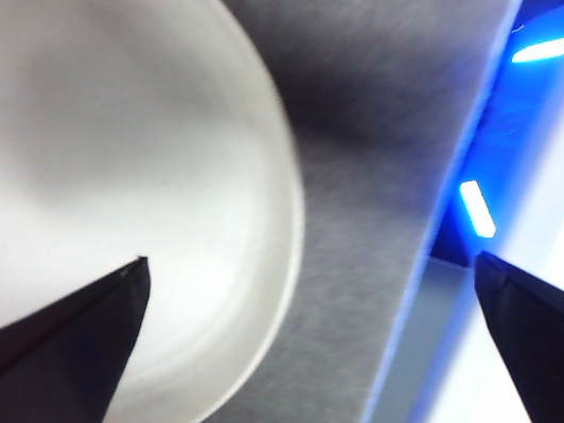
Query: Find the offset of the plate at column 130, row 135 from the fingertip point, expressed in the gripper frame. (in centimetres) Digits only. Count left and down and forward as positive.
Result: [6.6, -2.3, 6.1]
